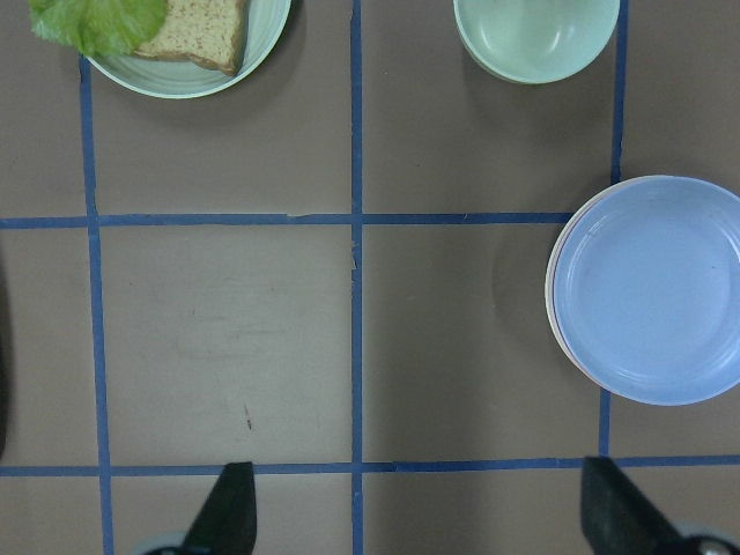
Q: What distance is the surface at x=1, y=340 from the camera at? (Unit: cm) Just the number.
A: 51.0
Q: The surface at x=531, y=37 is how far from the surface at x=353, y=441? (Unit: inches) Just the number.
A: 16.1
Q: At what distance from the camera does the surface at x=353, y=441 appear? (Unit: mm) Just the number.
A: 530
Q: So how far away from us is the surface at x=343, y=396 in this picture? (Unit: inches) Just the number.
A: 20.6
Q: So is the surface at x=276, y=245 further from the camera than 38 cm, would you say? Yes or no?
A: Yes
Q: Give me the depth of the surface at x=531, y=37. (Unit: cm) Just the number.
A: 47.6
